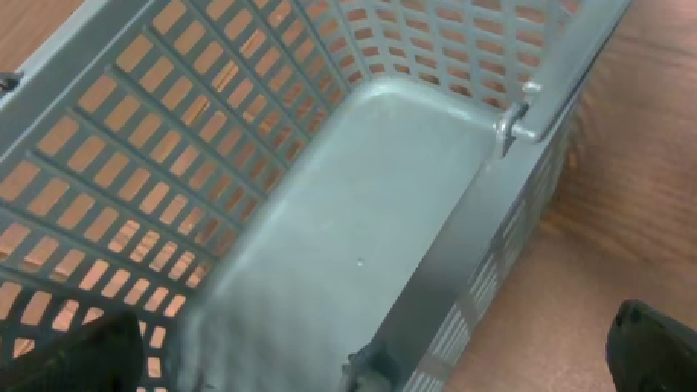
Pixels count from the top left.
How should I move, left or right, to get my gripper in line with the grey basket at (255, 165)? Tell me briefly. Left for the grey basket.
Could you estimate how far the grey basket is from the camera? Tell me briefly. I'd estimate 47.1 centimetres.
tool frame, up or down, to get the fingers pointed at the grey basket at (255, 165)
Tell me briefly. Shift down.
